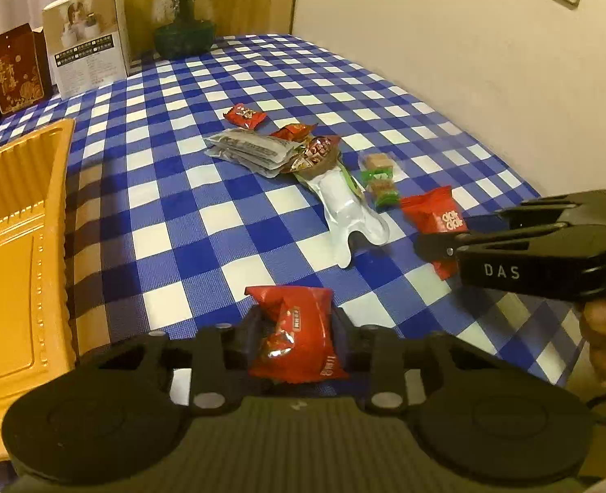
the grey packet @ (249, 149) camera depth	243 mm
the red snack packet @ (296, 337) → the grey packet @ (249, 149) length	171 mm
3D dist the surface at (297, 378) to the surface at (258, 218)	129 mm
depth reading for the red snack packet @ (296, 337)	131 mm
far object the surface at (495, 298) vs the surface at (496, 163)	the surface at (496, 163)
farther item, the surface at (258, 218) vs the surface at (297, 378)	the surface at (258, 218)
